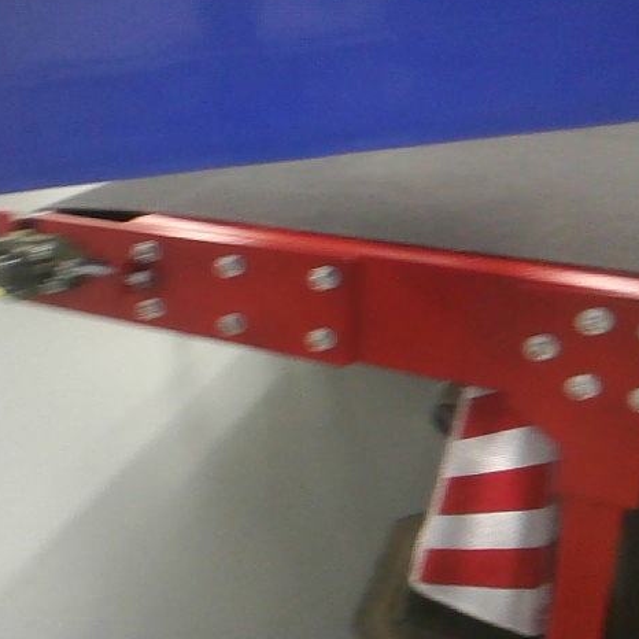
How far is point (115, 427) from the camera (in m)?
1.676
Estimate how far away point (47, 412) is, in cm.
172.3
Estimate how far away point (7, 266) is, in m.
0.657
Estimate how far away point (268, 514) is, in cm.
137.3
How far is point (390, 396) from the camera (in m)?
1.753
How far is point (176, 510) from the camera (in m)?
1.378
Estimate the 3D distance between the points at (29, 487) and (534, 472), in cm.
104.3
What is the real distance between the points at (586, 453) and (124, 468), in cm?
118.8
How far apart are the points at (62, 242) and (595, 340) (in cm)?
47.1
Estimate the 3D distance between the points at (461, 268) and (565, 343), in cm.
9.1
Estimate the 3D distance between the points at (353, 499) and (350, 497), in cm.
1.3
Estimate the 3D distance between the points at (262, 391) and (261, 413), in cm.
11.6
